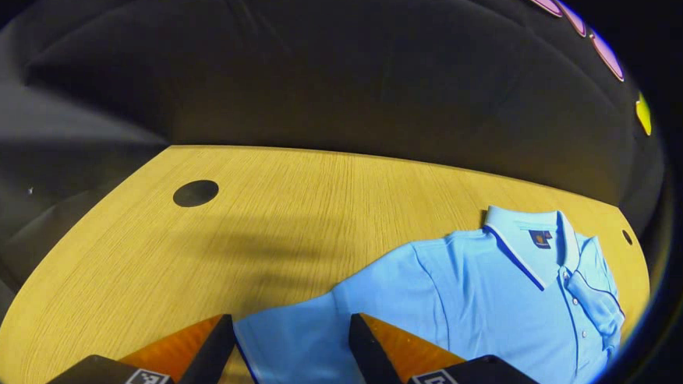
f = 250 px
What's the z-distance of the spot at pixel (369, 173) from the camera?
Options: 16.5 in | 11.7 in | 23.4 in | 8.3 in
11.7 in
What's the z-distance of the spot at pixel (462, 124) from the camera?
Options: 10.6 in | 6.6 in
10.6 in
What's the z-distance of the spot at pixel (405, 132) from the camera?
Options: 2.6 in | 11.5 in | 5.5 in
11.5 in
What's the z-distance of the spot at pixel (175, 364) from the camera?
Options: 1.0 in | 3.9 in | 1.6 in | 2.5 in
2.5 in
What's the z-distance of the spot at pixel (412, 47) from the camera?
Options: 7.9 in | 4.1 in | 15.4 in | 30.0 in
7.9 in
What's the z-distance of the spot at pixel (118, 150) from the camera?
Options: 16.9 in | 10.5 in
10.5 in
